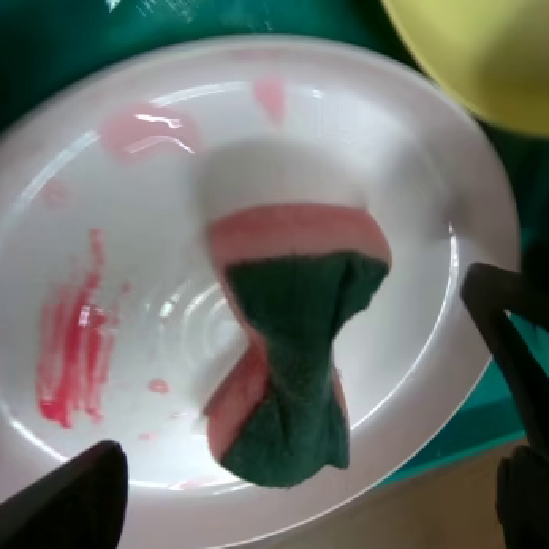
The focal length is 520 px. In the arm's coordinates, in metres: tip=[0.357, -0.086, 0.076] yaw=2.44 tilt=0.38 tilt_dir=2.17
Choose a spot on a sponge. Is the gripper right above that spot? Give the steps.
Sponge: pixel (301, 253)
Spot straight below the gripper: (238, 307)
Error right in the picture ≈ 0.018 m
Error up in the picture ≈ 0.014 m
Picture right, in the arm's axes = (cos(yaw), sin(yaw)) = (cos(2.44), sin(2.44)) = (-0.764, 0.645)
Picture up, in the arm's axes = (-sin(yaw), cos(yaw)) = (-0.645, -0.764)
Move = error right * picture right + error up * picture up = 0.018 * (-0.764, 0.645) + 0.014 * (-0.645, -0.764) = (-0.023, 0.001) m
New position = tip + move = (0.357, -0.086) + (-0.023, 0.001) = (0.334, -0.085) m
Distance to move = sqrt((-0.023)^2 + 0.001^2) = 0.023 m
Lined up (within 0.02 m)? 0.023 >= 0.02, so no
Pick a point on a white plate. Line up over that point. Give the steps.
White plate: pixel (68, 212)
Spot straight below the gripper: (238, 307)
Error right in the picture ≈ -0.038 m
Error up in the picture ≈ 0.024 m
Picture right, in the arm's axes = (cos(yaw), sin(yaw)) = (cos(2.44), sin(2.44)) = (-0.764, 0.645)
Picture up, in the arm's axes = (-sin(yaw), cos(yaw)) = (-0.645, -0.764)
Move = error right * picture right + error up * picture up = -0.038 * (-0.764, 0.645) + 0.024 * (-0.645, -0.764) = (0.014, -0.043) m
New position = tip + move = (0.357, -0.086) + (0.014, -0.043) = (0.371, -0.129) m
Distance to move = sqrt(0.014^2 + (-0.043)^2) = 0.045 m
Lined up before moving (within 0.02 m)? 0.045 >= 0.02, so no
